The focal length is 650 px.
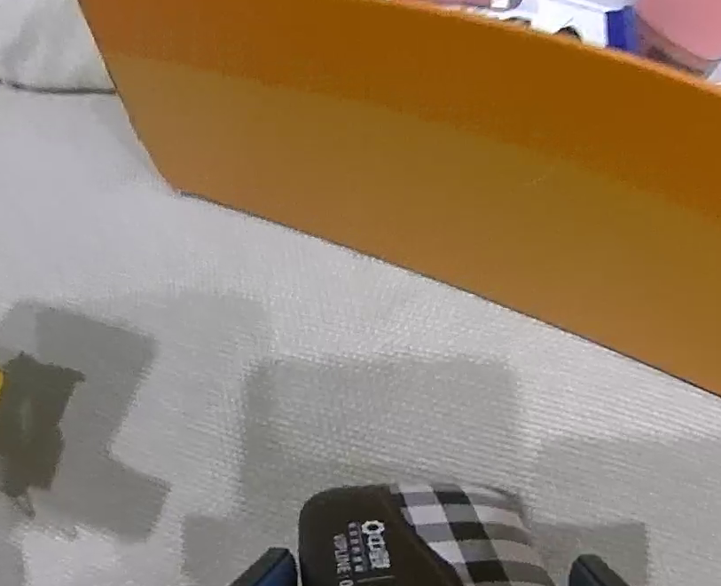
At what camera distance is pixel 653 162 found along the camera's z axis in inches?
5.59

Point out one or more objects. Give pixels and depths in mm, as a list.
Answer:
- open orange box (536,193): 174 mm

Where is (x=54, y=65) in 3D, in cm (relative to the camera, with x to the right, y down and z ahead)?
(-16.3, -12.6, 31.4)

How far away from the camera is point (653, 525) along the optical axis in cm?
17.9

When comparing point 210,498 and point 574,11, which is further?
point 574,11

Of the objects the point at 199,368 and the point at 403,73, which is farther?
the point at 199,368

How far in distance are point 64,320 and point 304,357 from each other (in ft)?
0.38

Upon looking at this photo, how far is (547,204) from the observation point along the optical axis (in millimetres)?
175

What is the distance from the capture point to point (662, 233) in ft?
0.52

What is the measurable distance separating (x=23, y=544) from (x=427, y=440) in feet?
0.51

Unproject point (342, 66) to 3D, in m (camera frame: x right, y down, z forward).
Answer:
(-0.006, -0.062, 0.174)

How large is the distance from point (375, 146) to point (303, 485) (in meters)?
0.11

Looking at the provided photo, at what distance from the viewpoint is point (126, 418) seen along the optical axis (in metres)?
0.23

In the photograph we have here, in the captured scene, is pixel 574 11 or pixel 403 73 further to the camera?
pixel 574 11

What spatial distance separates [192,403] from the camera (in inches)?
9.07

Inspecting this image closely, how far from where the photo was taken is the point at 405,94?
0.561 feet

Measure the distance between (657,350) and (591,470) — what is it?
0.04 m

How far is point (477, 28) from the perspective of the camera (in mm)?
142
